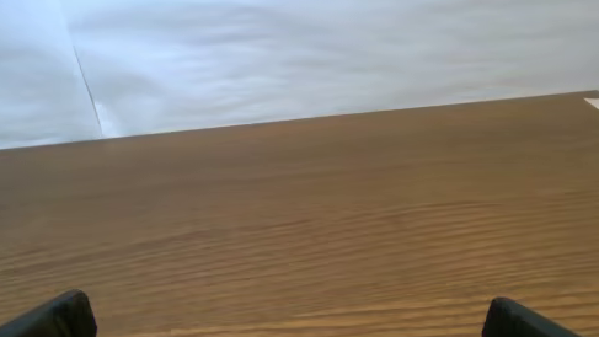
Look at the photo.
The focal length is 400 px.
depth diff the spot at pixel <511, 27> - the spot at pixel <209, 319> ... 31 centimeters
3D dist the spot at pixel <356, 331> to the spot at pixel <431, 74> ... 46 centimeters
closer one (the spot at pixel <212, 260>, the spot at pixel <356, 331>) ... the spot at pixel <356, 331>
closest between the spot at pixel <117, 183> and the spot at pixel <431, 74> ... the spot at pixel <117, 183>
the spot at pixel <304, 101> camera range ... 63 centimeters
